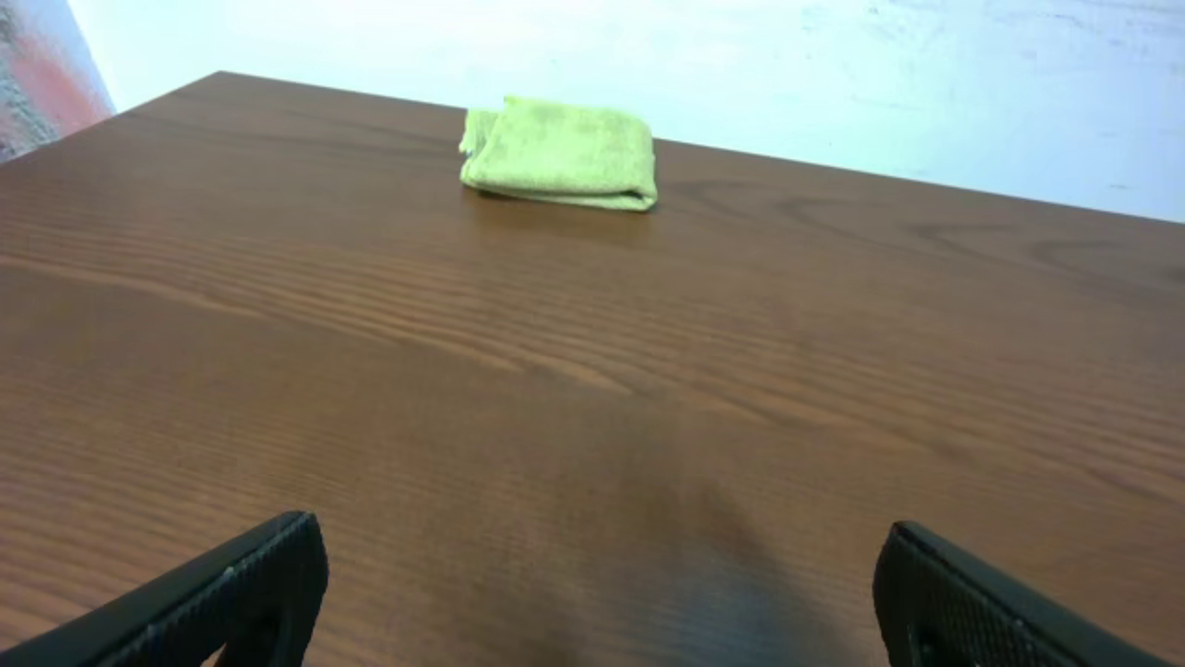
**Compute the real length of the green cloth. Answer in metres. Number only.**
0.154

